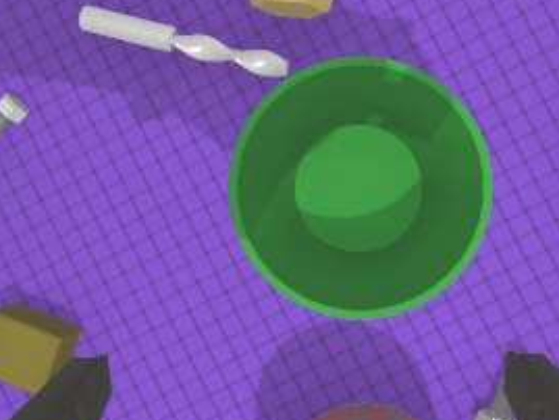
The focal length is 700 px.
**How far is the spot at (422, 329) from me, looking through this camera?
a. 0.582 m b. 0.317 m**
b. 0.317 m

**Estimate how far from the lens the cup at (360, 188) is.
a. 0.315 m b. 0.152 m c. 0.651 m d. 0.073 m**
a. 0.315 m

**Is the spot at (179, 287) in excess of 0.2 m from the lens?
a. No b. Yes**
b. Yes

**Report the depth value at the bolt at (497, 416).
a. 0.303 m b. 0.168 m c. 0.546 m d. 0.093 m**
a. 0.303 m

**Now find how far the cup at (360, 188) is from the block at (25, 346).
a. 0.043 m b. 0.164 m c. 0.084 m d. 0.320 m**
b. 0.164 m

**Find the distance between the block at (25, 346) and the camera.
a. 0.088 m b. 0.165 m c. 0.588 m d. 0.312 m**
d. 0.312 m

